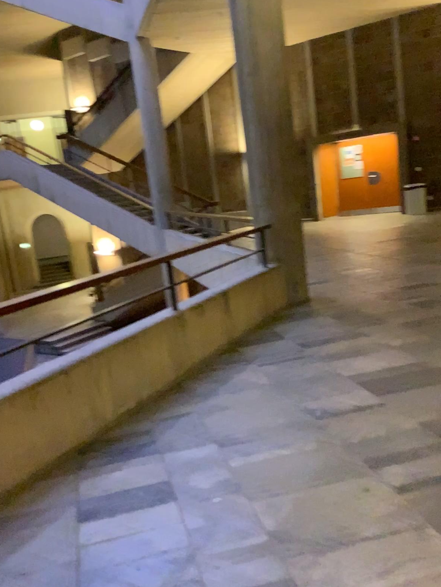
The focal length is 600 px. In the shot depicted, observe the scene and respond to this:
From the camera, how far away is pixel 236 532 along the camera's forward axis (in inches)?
94.3

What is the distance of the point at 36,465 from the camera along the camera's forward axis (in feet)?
10.4

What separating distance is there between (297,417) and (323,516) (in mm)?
1024

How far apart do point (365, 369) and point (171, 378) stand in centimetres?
138

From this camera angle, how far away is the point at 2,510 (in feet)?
9.17

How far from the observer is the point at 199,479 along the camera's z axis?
2.86 metres

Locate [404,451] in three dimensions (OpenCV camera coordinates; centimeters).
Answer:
(89, 77, 290)

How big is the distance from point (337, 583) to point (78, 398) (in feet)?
6.49

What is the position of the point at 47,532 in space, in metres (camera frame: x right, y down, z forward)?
(-0.74, 1.03, 2.55)

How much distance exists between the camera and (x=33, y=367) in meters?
3.32

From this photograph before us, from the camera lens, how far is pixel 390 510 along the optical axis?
7.97 feet

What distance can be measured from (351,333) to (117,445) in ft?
7.61

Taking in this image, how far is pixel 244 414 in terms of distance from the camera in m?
3.57

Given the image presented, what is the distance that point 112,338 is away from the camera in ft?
12.7

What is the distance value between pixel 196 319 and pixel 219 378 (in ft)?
2.29

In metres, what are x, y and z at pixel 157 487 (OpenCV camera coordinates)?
(-0.30, 0.93, 2.82)

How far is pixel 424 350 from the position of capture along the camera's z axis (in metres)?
4.32
